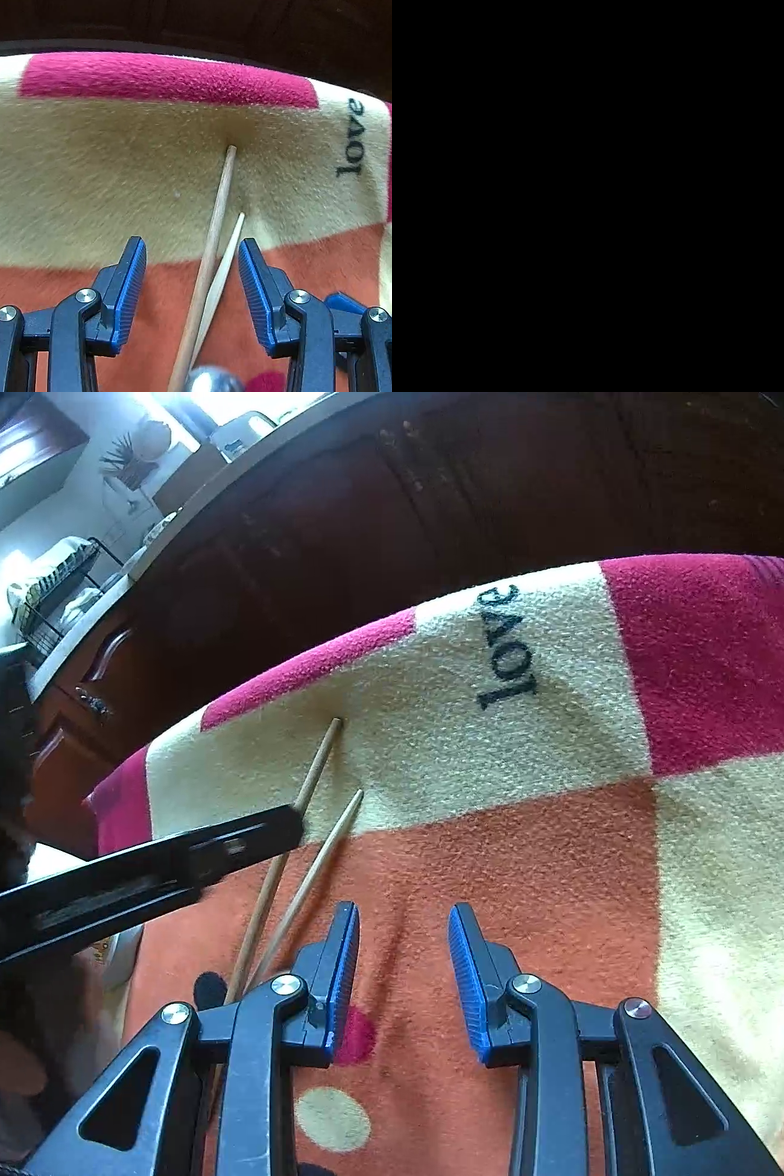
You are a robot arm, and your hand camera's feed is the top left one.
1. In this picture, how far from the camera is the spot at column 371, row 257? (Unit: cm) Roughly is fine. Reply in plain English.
The spot at column 371, row 257 sits 18 cm from the camera.
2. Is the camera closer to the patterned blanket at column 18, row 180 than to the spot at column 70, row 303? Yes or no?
No.
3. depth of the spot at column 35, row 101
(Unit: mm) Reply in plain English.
The range from the camera to the spot at column 35, row 101 is 102 mm.
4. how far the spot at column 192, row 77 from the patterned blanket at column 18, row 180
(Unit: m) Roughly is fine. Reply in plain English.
A straight line from the spot at column 192, row 77 to the patterned blanket at column 18, row 180 would be 0.10 m long.
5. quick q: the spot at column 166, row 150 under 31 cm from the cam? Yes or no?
Yes.
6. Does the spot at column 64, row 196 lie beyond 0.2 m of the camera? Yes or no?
No.
